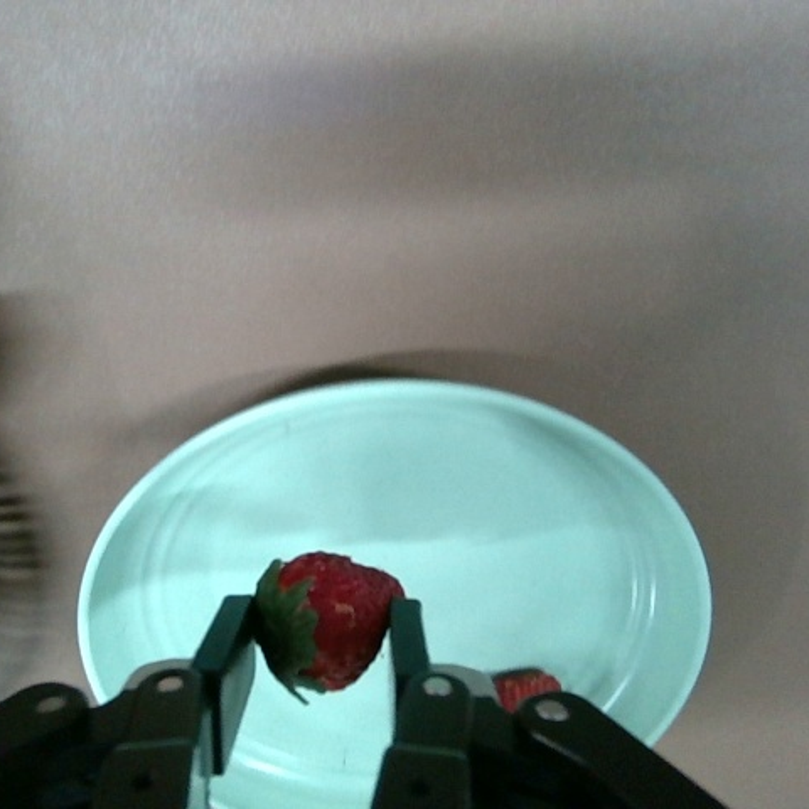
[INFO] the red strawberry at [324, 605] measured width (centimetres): 3.0
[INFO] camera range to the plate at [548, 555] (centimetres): 21.4
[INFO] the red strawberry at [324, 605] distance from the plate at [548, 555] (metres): 0.103
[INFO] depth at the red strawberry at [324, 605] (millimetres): 139
